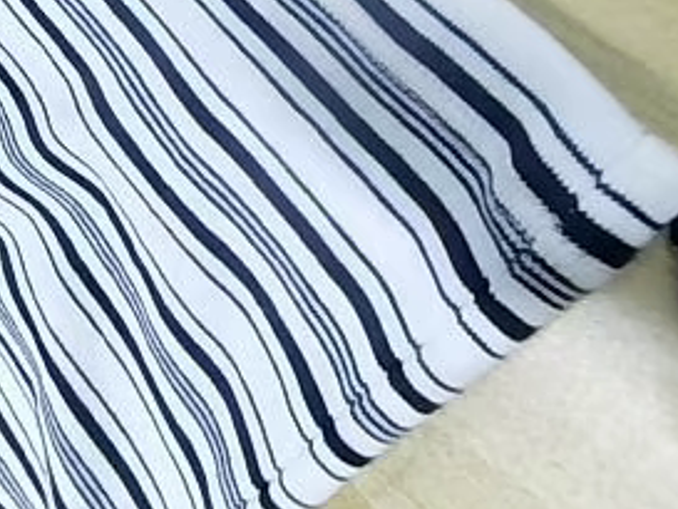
which nearer the point at [98, 11] or the point at [602, 68]: The point at [602, 68].
the point at [569, 505] to the point at [557, 396] straight line: 16 mm.
farther of the point at [569, 505] and the point at [237, 291]: The point at [237, 291].
sensor-to-point at [557, 396] distance: 110 mm.
the point at [356, 383] depth value: 124 mm.
3D dist the point at [329, 408] to the point at [356, 383]: 8 mm.
Euclidean distance the point at [602, 68] to the point at [237, 291]: 73 mm.
distance from camera to the point at [329, 408]: 128 mm.
